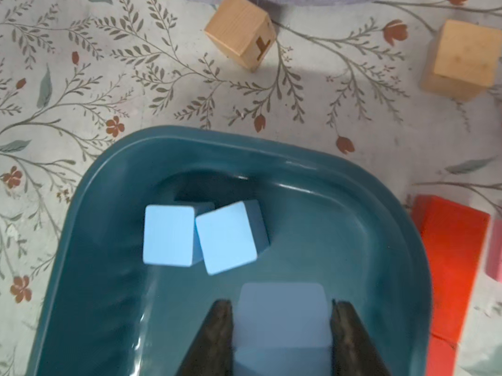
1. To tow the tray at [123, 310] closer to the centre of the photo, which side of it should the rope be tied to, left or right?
right
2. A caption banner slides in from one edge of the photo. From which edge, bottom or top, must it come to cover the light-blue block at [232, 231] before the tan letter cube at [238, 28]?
bottom
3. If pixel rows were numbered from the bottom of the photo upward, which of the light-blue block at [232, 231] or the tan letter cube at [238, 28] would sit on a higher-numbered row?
the tan letter cube
